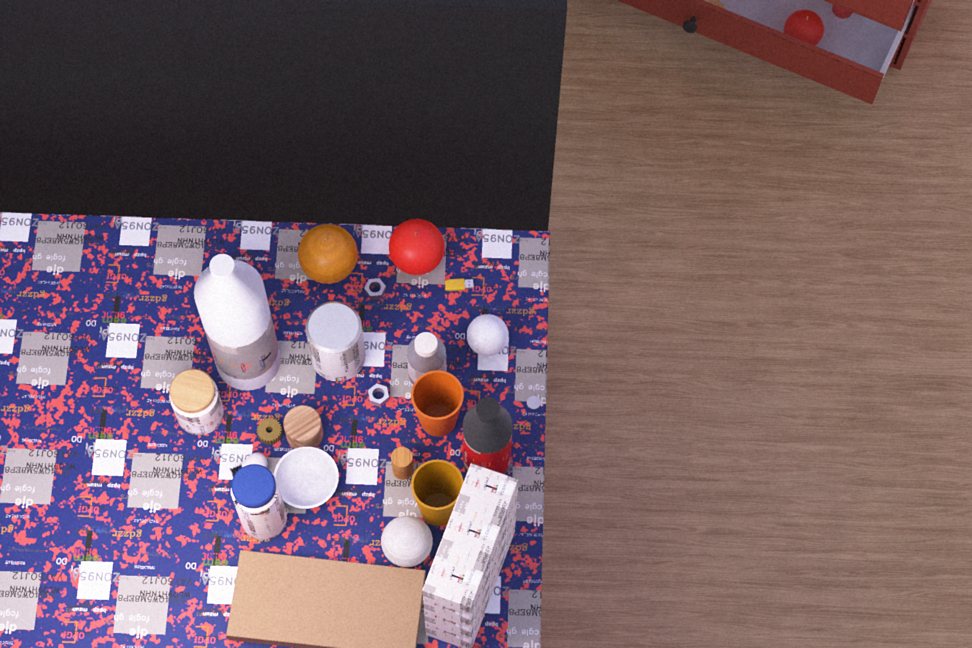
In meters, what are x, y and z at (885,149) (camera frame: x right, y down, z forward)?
(0.758, -0.332, 3.696)

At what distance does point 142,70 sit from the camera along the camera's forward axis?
9.274 ft

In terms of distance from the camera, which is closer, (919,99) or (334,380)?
(334,380)

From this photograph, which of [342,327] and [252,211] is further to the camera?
[252,211]

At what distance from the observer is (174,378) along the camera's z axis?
2545mm

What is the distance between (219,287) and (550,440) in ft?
3.89

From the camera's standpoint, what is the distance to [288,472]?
2586mm

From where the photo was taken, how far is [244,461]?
257.5 cm

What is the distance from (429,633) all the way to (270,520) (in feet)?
0.82

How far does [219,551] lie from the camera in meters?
2.55

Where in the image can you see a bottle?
[425,356]

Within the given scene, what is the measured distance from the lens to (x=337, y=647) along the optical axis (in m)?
2.48

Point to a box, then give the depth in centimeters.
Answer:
(324, 603), 249.9 centimeters

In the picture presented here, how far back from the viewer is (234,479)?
2435mm

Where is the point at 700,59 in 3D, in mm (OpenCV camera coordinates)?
(415, -513, 3770)

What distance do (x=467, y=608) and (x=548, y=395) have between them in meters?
1.21

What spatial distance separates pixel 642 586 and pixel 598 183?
0.78m

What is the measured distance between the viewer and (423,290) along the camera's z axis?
8.857ft

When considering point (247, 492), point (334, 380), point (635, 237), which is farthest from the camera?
point (635, 237)
